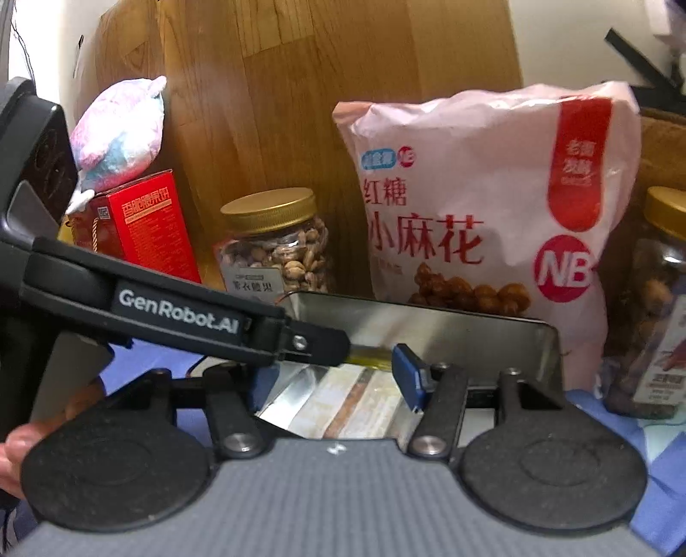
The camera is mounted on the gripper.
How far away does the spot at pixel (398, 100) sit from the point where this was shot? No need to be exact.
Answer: That's 23 cm.
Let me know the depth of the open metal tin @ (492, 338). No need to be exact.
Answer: It's 18 cm away.
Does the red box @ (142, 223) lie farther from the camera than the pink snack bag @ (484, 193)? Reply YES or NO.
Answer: YES
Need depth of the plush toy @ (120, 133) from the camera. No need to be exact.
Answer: I'd say 26 cm.
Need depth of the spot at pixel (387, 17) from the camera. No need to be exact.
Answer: The spot at pixel (387, 17) sits about 20 cm away.
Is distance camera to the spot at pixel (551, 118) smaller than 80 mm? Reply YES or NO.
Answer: NO
